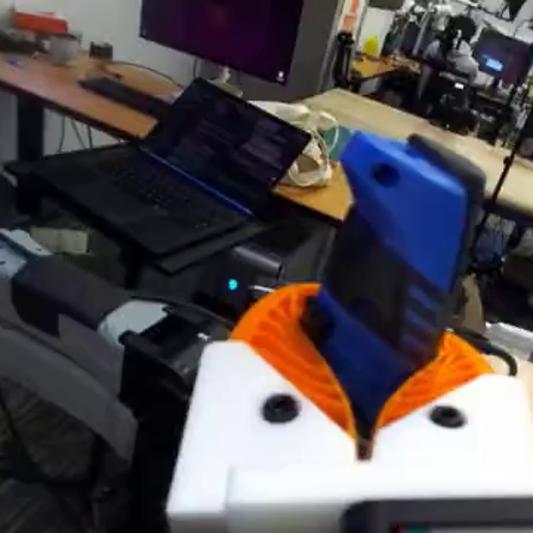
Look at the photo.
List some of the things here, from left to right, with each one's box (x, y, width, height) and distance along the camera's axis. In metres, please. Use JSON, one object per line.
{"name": "orange box", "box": [13, 10, 55, 24], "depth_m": 2.008}
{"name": "black laptop", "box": [38, 80, 271, 175], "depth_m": 1.061}
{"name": "black keyboard", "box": [78, 77, 92, 40], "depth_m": 1.828}
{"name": "black keyboard", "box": [105, 158, 139, 71], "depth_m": 1.021}
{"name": "computer monitor", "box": [141, 0, 163, 84], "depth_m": 1.829}
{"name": "computer monitor", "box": [474, 28, 55, 56], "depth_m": 4.375}

